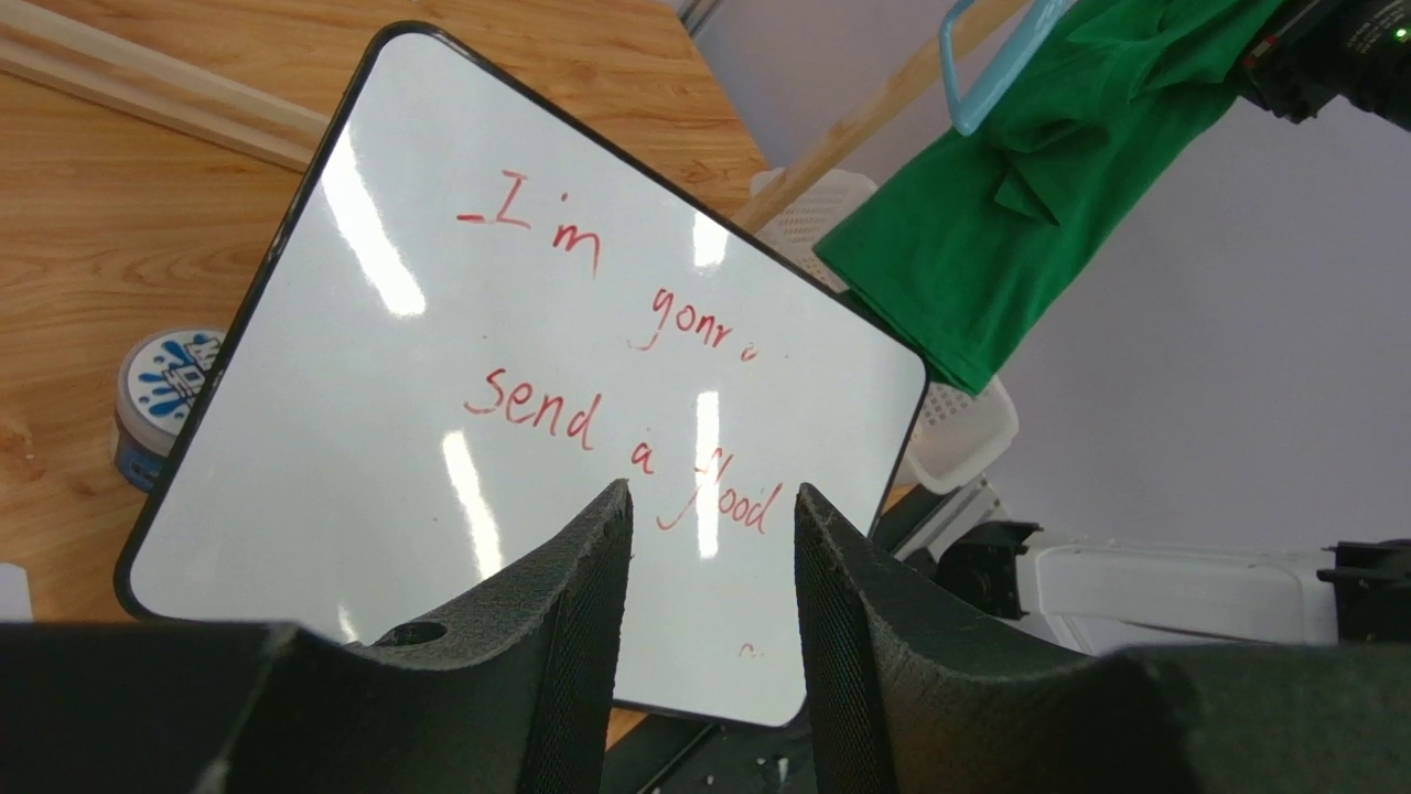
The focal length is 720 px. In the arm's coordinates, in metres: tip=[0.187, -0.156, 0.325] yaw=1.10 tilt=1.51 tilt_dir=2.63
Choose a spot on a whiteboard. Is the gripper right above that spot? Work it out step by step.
Whiteboard: at (713, 513)
Where the gripper would land: (330, 728)
Gap right in the picture ≈ 0.168 m
Gap up in the picture ≈ 0.136 m
Picture right, in the arm's axes = (cos(yaw), sin(yaw)) = (cos(1.10), sin(1.10)) = (0.454, 0.891)
Picture up, in the arm's axes = (-sin(yaw), cos(yaw)) = (-0.891, 0.454)
Move = gap right · picture right + gap up · picture up = 0.168 · (0.454, 0.891) + 0.136 · (-0.891, 0.454) = (-0.045, 0.211) m
New position = tip + move = (0.187, -0.156) + (-0.045, 0.211) = (0.142, 0.055) m
Distance to move = √((-0.045)² + 0.211²) = 0.216 m
Lined up (within 0.02 m)? 0.216 ≥ 0.02, so no
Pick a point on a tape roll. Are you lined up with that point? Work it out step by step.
Tape roll: at (165, 388)
Where the gripper would land: (330, 728)
Gap right in the picture ≈ -0.123 m
Gap up in the picture ≈ 0.115 m
Picture right, in the arm's axes = (cos(yaw), sin(yaw)) = (cos(1.10), sin(1.10)) = (0.454, 0.891)
Picture up, in the arm's axes = (-sin(yaw), cos(yaw)) = (-0.891, 0.454)
Move = gap right · picture right + gap up · picture up = -0.123 · (0.454, 0.891) + 0.115 · (-0.891, 0.454) = (-0.158, -0.057) m
New position = tip + move = (0.187, -0.156) + (-0.158, -0.057) = (0.029, -0.213) m
Distance to move = √((-0.158)² + (-0.057)²) = 0.168 m
Lined up (within 0.02 m)? 0.168 ≥ 0.02, so no
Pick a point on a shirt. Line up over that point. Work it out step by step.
Shirt: at (1061, 182)
Where the gripper would land: (330, 728)
Gap right in the picture ≈ 0.280 m
Gap up in the picture ≈ 0.324 m
Picture right, in the arm's axes = (cos(yaw), sin(yaw)) = (cos(1.10), sin(1.10)) = (0.454, 0.891)
Picture up, in the arm's axes = (-sin(yaw), cos(yaw)) = (-0.891, 0.454)
Move = gap right · picture right + gap up · picture up = 0.280 · (0.454, 0.891) + 0.324 · (-0.891, 0.454) = (-0.162, 0.397) m
New position = tip + move = (0.187, -0.156) + (-0.162, 0.397) = (0.025, 0.241) m
Distance to move = √((-0.162)² + 0.397²) = 0.429 m
Lined up before the move (within 0.02 m)? 0.429 ≥ 0.02, so no
